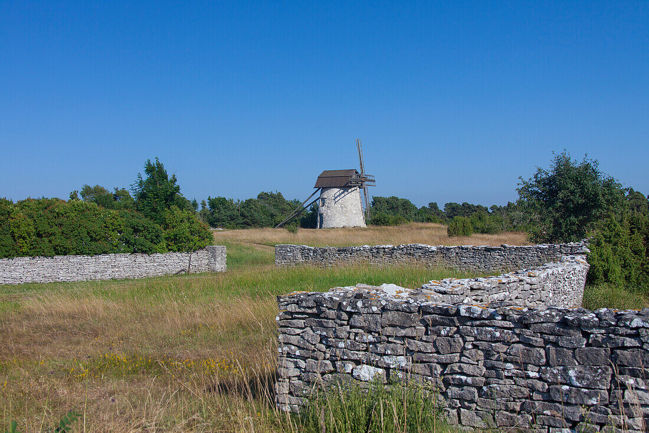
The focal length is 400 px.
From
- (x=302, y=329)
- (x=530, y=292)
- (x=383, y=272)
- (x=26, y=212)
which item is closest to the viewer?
(x=302, y=329)

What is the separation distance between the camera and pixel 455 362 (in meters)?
4.12

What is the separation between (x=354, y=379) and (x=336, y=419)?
657 millimetres

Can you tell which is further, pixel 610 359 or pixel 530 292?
pixel 530 292

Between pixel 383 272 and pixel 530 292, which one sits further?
pixel 383 272

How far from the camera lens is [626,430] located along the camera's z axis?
349 cm

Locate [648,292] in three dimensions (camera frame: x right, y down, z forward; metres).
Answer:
(11.25, 2.65, 13.98)

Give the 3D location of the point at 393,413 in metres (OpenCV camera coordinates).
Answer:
(0.66, 1.86, 3.80)

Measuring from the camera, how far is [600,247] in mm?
13992

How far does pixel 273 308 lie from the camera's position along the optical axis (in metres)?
9.15

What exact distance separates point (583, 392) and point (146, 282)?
17.1 meters

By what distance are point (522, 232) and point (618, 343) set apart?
3085cm

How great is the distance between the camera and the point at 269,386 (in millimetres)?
5832

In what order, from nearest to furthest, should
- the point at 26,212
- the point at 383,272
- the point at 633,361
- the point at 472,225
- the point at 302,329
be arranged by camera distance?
the point at 633,361 → the point at 302,329 → the point at 383,272 → the point at 26,212 → the point at 472,225

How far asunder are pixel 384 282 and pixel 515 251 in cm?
749

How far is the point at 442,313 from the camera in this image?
4191 mm

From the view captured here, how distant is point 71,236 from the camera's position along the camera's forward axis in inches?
779

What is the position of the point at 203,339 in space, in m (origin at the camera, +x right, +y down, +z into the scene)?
(-2.44, 2.49, 8.13)

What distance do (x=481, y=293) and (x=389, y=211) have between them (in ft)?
206

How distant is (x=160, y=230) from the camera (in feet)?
71.7

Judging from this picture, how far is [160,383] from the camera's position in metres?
6.03

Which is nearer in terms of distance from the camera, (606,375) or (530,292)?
(606,375)

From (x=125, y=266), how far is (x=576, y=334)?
21195 millimetres
